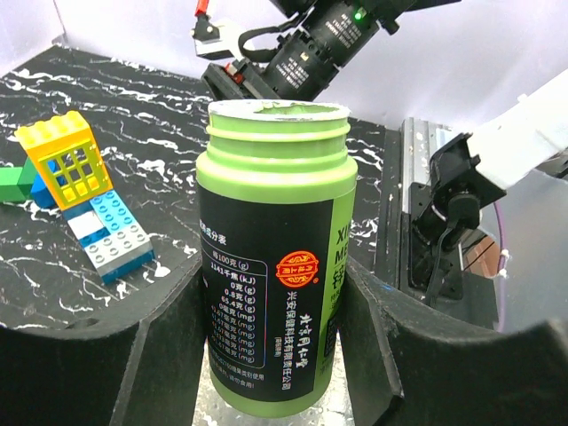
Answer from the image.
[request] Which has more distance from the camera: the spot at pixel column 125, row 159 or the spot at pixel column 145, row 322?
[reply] The spot at pixel column 125, row 159
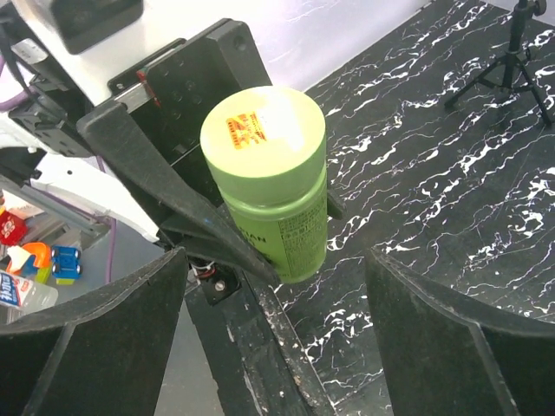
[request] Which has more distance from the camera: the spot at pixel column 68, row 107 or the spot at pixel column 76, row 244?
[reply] The spot at pixel column 76, row 244
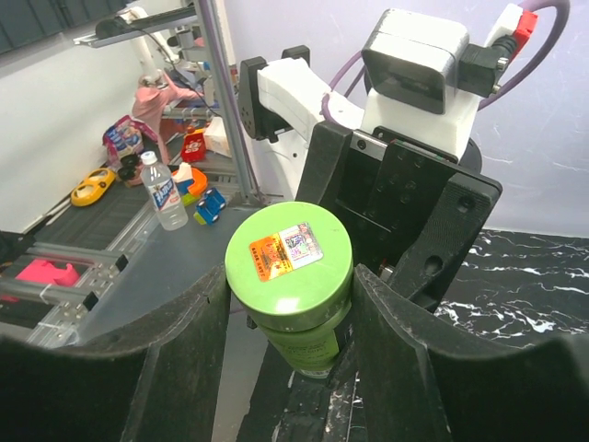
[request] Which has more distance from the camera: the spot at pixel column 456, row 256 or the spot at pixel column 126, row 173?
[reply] The spot at pixel column 126, row 173
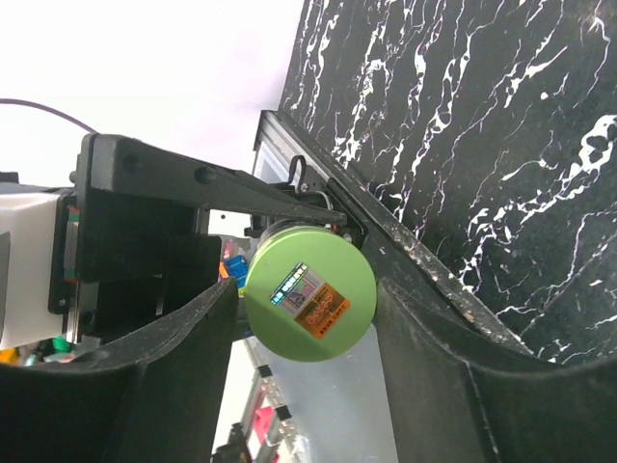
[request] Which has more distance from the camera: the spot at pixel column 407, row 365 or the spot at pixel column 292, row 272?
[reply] The spot at pixel column 292, row 272
